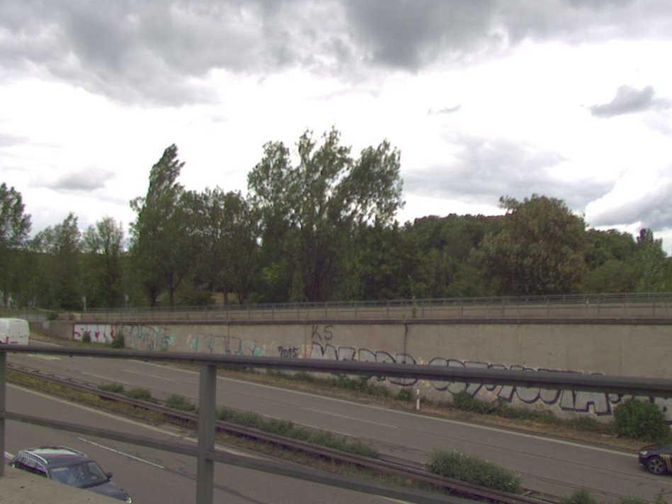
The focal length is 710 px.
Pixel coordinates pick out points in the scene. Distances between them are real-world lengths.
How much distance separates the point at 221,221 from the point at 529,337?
113ft

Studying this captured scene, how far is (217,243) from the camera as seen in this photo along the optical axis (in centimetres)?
6283

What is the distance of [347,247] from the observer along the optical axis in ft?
214

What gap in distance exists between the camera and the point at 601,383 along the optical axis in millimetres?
33324

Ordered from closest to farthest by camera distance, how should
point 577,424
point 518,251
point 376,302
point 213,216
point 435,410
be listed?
1. point 577,424
2. point 435,410
3. point 518,251
4. point 376,302
5. point 213,216

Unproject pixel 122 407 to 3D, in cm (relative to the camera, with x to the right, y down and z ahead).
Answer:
(-1029, 729, 3350)

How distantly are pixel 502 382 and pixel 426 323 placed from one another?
17.8 feet

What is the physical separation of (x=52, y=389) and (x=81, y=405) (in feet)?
12.8

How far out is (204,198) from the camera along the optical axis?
65.6 meters

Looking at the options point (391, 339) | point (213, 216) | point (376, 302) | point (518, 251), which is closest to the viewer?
point (391, 339)

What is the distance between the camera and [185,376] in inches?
1898

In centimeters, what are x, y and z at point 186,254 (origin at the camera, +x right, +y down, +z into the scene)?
(-1330, 22, 6281)

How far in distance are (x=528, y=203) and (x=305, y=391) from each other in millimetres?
19914

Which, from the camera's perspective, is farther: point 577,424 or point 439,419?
point 439,419

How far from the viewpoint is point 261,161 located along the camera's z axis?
221 ft

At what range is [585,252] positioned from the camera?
153ft

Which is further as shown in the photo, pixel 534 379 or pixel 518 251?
pixel 518 251

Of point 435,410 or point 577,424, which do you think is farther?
point 435,410

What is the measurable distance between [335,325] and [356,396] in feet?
15.7

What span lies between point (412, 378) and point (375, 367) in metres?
2.74

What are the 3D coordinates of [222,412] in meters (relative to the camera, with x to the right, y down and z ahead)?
(-4.72, 6.48, 29.08)

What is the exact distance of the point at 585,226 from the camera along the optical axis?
1808 inches

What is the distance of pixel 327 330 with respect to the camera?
4485cm
